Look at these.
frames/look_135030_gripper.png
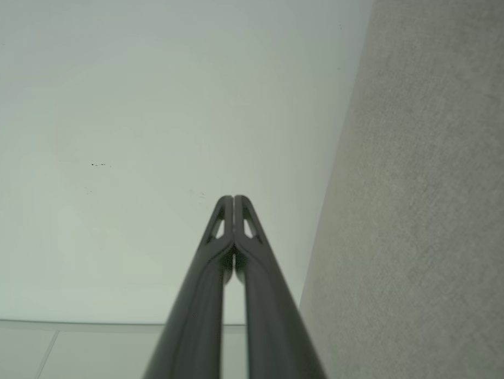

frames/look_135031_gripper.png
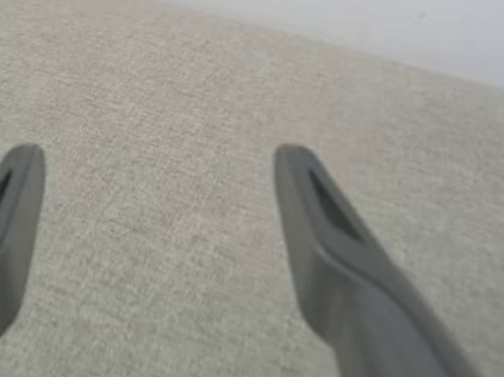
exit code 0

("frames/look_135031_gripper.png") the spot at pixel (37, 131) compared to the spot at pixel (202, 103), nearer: The spot at pixel (37, 131).
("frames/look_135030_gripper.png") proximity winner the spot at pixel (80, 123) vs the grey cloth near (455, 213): The grey cloth near (455, 213).
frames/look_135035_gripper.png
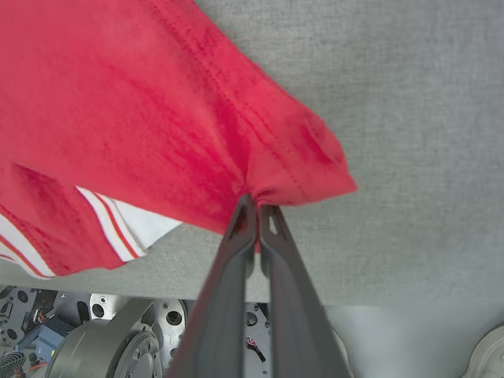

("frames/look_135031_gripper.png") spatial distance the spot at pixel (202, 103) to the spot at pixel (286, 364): 12.8 centimeters.
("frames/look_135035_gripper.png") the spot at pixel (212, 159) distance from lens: 13.9 centimeters.
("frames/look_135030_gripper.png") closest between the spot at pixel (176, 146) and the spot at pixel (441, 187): The spot at pixel (441, 187).
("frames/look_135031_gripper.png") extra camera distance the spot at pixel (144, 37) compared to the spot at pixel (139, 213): 10.7 centimeters.
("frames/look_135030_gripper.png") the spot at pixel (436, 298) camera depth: 18.3 centimeters.
